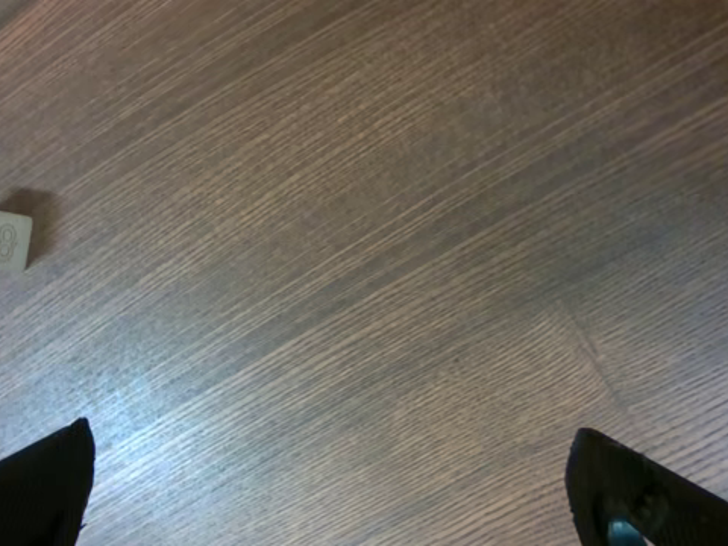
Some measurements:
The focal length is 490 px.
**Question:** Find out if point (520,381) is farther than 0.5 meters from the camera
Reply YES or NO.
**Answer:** NO

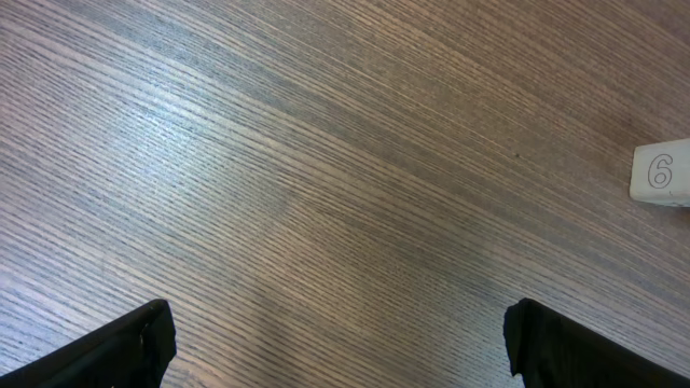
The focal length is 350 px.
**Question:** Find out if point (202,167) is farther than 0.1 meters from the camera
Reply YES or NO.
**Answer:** YES

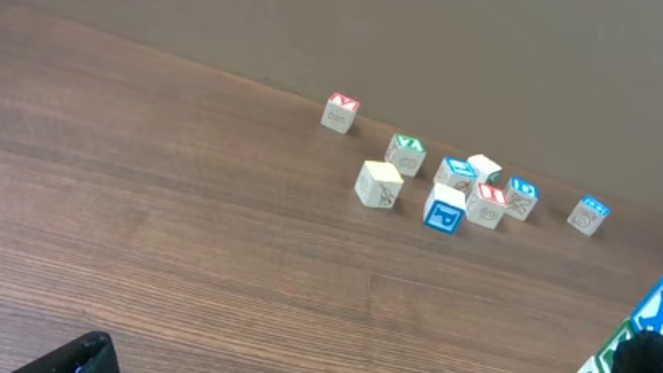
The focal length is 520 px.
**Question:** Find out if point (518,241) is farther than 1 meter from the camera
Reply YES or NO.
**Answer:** NO

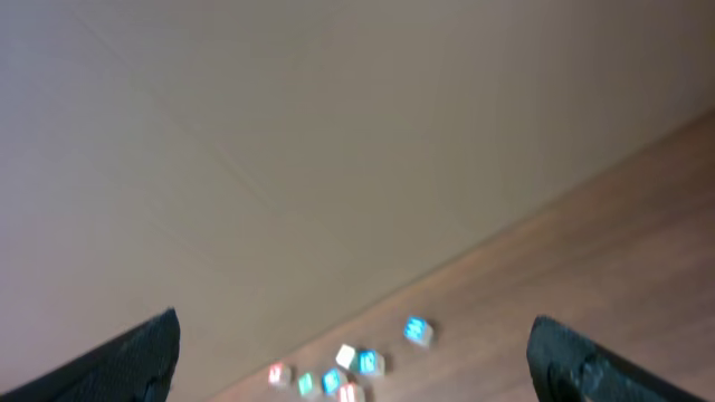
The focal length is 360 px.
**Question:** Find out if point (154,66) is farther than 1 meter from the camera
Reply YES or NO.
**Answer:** NO

